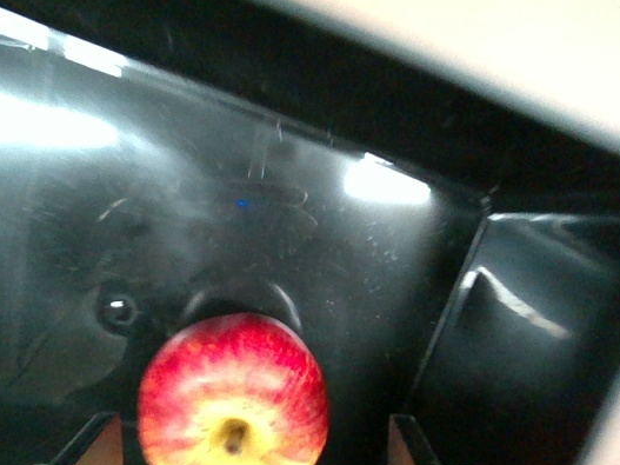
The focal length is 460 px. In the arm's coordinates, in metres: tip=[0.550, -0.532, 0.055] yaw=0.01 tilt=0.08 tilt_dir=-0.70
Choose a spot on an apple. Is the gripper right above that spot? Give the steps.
Apple: pixel (234, 413)
Spot straight below the gripper: (255, 440)
Gap right in the image ≈ -0.006 m
Gap up in the image ≈ 0.014 m
Image right, in the arm's axes = (cos(yaw), sin(yaw)) = (cos(0.01), sin(0.01)) = (1.000, 0.010)
Image up, in the arm's axes = (-sin(yaw), cos(yaw)) = (-0.010, 1.000)
Move = gap right × image right + gap up × image up = -0.006 × (1.000, 0.010) + 0.014 × (-0.010, 1.000) = (-0.006, 0.014) m
New position = tip + move = (0.550, -0.532) + (-0.006, 0.014) = (0.544, -0.518) m
Length of the move = √((-0.006)² + 0.014²) = 0.015 m
Lined up (within 0.02 m)? 0.015 < 0.02, so yes
